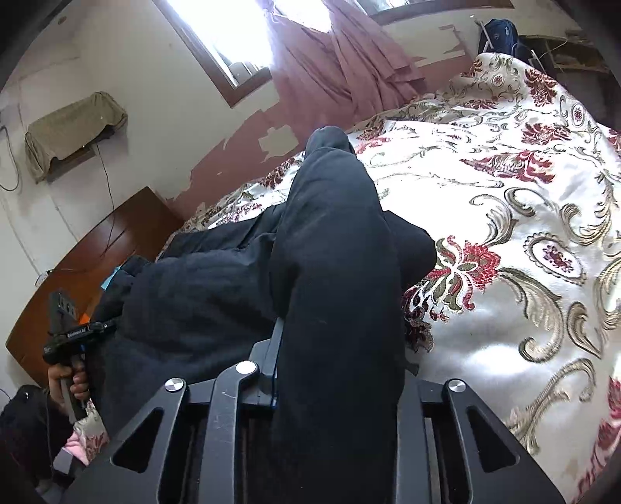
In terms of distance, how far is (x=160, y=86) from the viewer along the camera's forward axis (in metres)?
0.981

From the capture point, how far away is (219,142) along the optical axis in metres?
1.219

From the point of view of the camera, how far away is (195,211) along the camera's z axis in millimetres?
1521

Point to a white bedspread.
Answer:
[524, 194]

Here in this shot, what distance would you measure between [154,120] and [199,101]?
387 mm

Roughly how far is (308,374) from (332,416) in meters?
0.016

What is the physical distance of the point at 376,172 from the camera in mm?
339

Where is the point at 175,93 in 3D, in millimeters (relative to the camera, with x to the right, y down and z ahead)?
(-854, -1058, 1021)

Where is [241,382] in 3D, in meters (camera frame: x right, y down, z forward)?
(-0.024, 0.040, 0.071)

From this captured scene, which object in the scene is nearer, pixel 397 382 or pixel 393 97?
pixel 397 382

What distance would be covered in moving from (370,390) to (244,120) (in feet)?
4.626

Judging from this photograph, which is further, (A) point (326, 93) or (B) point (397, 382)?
(A) point (326, 93)

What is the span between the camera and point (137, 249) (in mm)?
1196

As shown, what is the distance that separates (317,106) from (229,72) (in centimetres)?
58.5

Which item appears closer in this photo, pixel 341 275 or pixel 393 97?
pixel 341 275

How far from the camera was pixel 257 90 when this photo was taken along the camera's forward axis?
3.343ft

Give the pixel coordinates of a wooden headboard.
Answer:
(97, 264)

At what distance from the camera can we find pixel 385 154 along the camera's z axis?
373 millimetres

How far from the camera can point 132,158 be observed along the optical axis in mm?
1282

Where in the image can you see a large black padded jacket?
(194, 295)
